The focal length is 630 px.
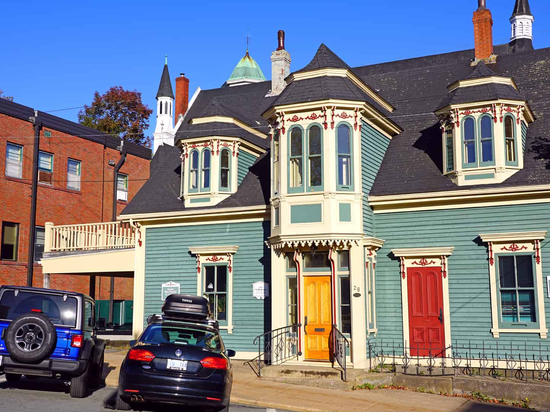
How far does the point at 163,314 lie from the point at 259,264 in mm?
3811

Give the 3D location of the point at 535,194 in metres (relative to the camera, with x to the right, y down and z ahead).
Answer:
(6.46, -0.28, 15.53)

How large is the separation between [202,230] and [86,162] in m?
13.9

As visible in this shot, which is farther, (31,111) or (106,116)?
(106,116)

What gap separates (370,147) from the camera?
17714 millimetres

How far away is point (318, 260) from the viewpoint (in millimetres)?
16719

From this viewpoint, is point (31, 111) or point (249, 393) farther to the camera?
point (31, 111)

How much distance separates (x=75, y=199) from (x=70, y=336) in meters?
20.0

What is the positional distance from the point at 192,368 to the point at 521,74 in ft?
48.1

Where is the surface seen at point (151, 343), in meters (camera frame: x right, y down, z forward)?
(-1.98, 2.21, 10.18)

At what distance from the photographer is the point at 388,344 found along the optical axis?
16.7m

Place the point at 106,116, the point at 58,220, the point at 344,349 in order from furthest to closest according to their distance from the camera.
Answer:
the point at 106,116 > the point at 58,220 > the point at 344,349

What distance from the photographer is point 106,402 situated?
11250 millimetres

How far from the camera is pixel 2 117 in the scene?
26.7m

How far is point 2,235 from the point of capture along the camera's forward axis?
2641 cm

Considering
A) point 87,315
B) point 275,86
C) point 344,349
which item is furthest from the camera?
point 275,86

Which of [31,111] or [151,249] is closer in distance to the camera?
[151,249]

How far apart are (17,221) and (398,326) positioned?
1770 centimetres

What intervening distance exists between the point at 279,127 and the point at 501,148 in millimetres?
5853

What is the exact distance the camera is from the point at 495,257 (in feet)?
51.8

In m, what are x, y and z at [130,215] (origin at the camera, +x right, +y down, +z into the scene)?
(-4.59, 0.30, 20.07)

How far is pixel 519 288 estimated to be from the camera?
1541 cm

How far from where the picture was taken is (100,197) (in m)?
31.6
